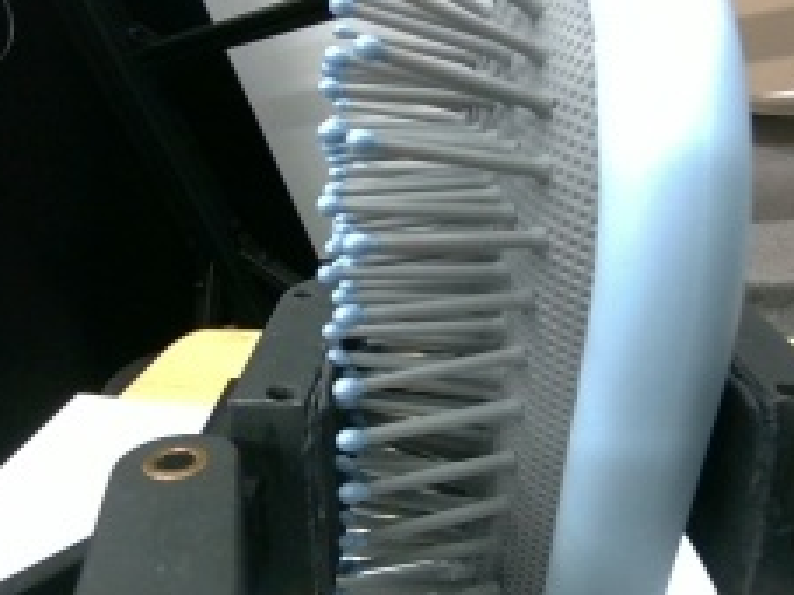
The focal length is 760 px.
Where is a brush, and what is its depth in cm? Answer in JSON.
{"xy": [536, 141], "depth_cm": 7.6}
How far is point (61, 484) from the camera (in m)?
0.435
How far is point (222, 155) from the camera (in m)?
1.420
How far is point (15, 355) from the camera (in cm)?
130.5
